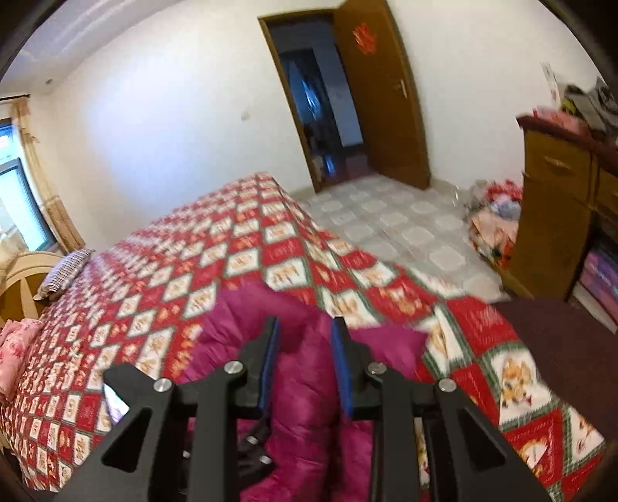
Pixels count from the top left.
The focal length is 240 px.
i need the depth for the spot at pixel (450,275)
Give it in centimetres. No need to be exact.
Approximately 105 cm.
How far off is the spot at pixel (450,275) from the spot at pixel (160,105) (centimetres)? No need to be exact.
Approximately 265 cm.
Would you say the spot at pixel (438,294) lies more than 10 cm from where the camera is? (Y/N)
Y.
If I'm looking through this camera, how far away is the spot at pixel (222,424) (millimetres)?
Approximately 47 mm.
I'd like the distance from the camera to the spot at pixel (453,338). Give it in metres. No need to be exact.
Approximately 0.21 m.
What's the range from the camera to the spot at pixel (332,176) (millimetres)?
Approximately 2837 mm.
